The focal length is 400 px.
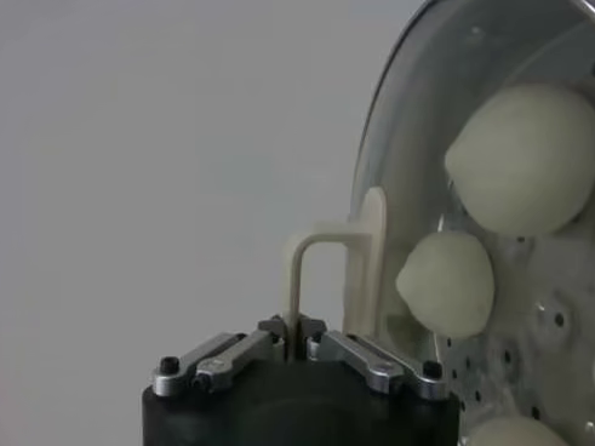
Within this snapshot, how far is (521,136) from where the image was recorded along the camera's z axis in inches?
7.99

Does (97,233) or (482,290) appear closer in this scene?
(482,290)

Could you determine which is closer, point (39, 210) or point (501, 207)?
point (501, 207)

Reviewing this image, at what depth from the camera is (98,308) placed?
47.7 cm

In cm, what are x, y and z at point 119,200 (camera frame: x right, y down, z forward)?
(-21.3, -2.7, 46.3)

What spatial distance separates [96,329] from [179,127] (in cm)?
26.9

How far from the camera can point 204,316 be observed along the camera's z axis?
1.629ft

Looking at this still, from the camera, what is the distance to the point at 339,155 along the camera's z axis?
48.2 cm

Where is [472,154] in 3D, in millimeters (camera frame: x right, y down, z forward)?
(95, -38, 224)

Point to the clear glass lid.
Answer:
[394,133]

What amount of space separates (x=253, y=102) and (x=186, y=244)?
0.614 feet

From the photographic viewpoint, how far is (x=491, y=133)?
0.711 ft

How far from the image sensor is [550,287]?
214 millimetres

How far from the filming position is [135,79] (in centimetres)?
45.3

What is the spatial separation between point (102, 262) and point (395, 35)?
17.39 inches

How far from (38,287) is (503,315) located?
1.625 ft

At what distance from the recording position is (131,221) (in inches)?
18.39

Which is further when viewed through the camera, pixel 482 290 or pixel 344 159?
pixel 344 159
